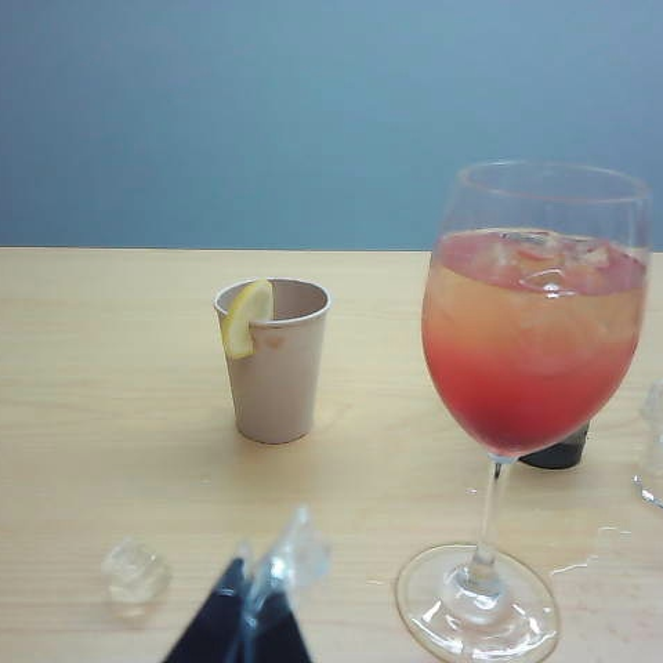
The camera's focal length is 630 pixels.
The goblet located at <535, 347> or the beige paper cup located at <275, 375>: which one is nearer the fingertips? the goblet
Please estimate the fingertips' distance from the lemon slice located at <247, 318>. 277 mm
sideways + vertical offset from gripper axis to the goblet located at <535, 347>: right: 81 mm, then down: 24 mm
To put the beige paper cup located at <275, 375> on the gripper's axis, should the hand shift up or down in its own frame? down
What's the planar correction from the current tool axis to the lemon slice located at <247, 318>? left: 31 mm, then down: 91 mm
